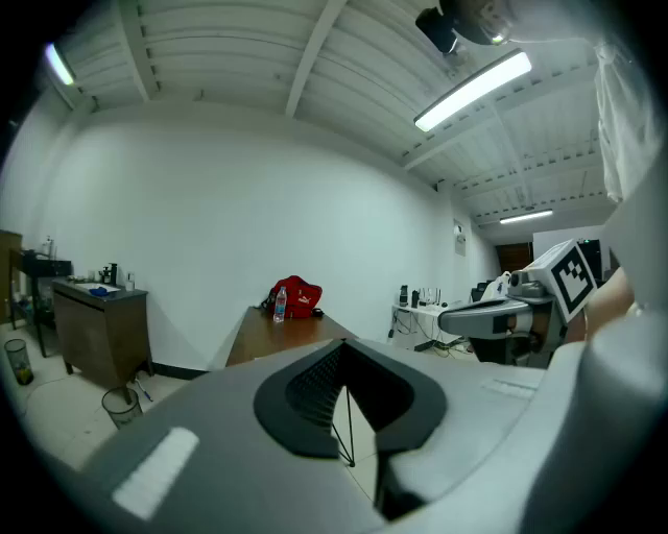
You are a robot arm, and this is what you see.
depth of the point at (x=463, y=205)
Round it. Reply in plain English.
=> The distance from the camera to the point at (x=463, y=205) is 101in.
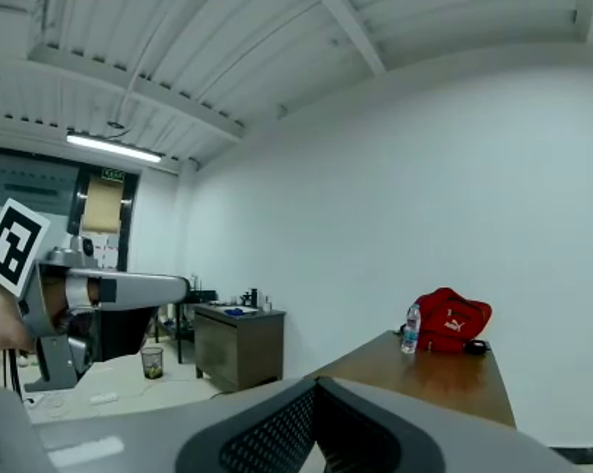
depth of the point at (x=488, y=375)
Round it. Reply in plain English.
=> The distance from the camera to the point at (x=488, y=375) is 19in.
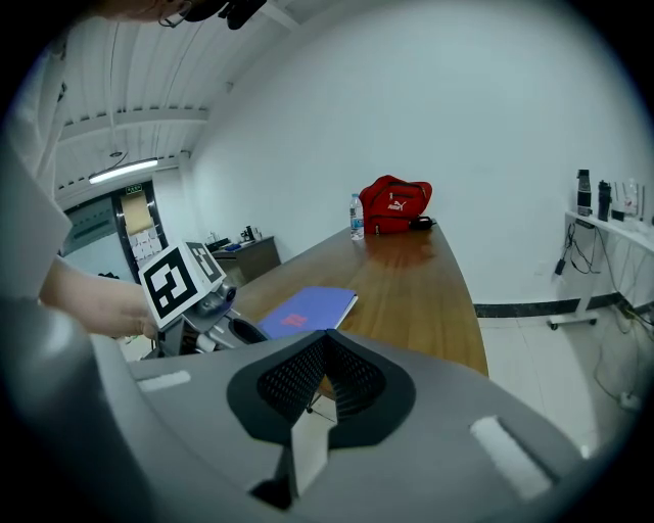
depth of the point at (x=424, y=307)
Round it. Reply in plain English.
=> The distance from the camera to the point at (x=424, y=307) is 9in.
